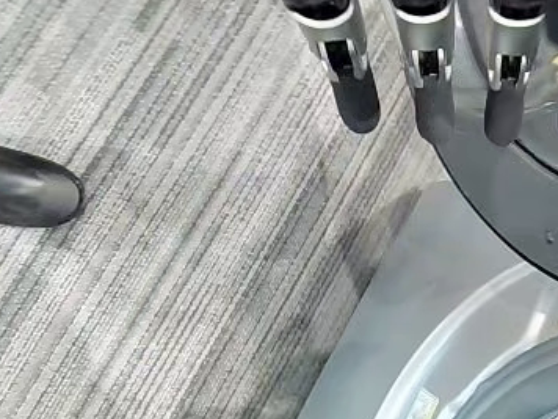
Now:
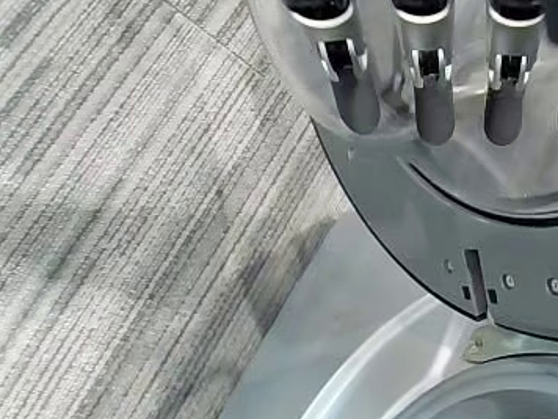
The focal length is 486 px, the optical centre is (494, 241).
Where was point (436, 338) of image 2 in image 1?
[529, 304]
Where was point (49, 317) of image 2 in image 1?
[184, 274]
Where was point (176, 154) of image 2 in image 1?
[284, 128]
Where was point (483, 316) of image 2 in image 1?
out of view
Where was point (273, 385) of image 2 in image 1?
[373, 341]
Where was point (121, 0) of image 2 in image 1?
out of view
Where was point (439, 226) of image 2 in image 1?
[540, 199]
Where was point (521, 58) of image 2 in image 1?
on the gripper
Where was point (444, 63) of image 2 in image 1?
on the gripper
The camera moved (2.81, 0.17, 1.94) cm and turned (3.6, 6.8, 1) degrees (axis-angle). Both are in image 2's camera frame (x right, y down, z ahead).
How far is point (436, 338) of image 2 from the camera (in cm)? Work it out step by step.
Same point in image 1: (529, 304)
Lens distortion: small
Without the rotation = (529, 304) rotated by (-3.6, -6.8, -1) degrees = (473, 335)
Shift in x = 473 - 436 = 37 px
Pixels from centre = 473 - 494 = -21 px
Depth = (focal length * move right - pixels from centre * move ahead) / shift = (486 * 2.81 - (-21) * 1.94) / 37 = (1365.66 - (-40.74)) / 37 = 1406.4 / 37 = 38.0 cm
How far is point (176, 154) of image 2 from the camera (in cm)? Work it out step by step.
Same point in image 1: (284, 128)
Lens distortion: small
Without the rotation = (284, 128) rotated by (-3.6, -6.8, -1) degrees = (213, 158)
Shift in x = 213 - 176 = 37 px
Pixels from centre = 213 - 494 = -281 px
Depth = (focal length * move right - pixels from centre * move ahead) / shift = (486 * 2.81 - (-281) * 1.94) / 37 = (1365.66 - (-545.14)) / 37 = 1910.8 / 37 = 51.6 cm
